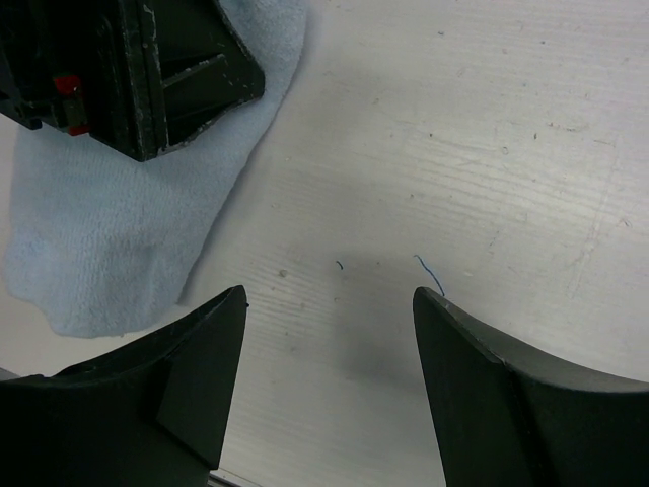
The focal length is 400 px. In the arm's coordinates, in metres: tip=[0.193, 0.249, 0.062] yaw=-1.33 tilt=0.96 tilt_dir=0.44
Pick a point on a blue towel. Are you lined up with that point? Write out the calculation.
Blue towel: at (112, 228)
Where the gripper would land if it went straight down: (358, 291)
Error right in the picture ≈ -0.096 m
Error up in the picture ≈ 0.029 m
Picture right, in the arm's axes = (cos(yaw), sin(yaw)) = (cos(-1.33), sin(-1.33)) = (0.238, -0.971)
Picture up, in the arm's axes = (-sin(yaw), cos(yaw)) = (0.971, 0.238)
Move = error right × picture right + error up × picture up = -0.096 × (0.238, -0.971) + 0.029 × (0.971, 0.238) = (0.005, 0.100) m
Target = tip + move = (0.193, 0.249) + (0.005, 0.100) = (0.198, 0.349) m
Distance to move = √(0.005² + 0.100²) = 0.100 m
Lined up (within 0.02 m)? 0.100 ≥ 0.02, so no
